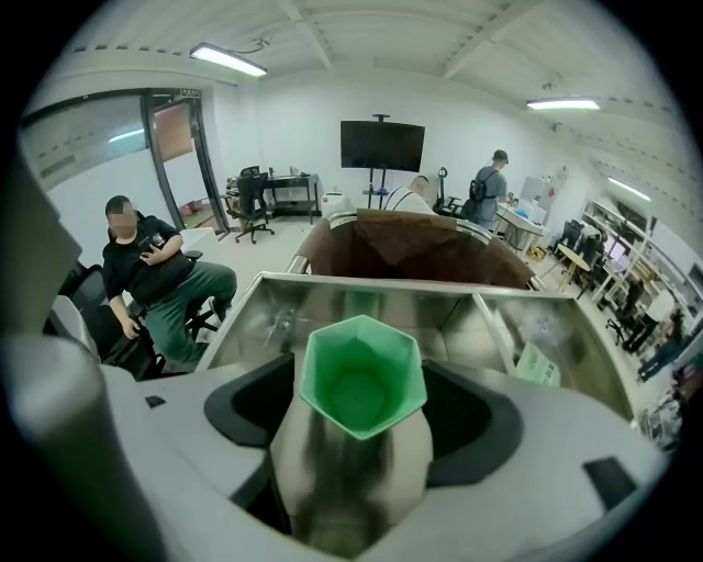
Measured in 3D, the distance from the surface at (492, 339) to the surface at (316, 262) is 255 mm.
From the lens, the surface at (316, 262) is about 273 mm away.
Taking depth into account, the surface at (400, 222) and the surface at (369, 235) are 90 mm apart.
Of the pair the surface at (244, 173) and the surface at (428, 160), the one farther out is the surface at (428, 160).
